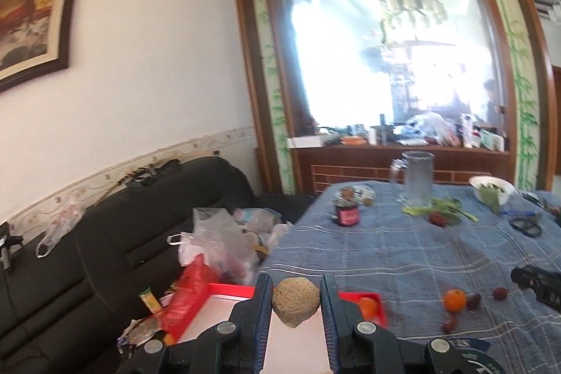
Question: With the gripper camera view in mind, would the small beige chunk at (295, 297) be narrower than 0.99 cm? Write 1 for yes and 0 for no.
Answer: 0

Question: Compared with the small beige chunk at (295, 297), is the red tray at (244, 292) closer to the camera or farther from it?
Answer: Farther.

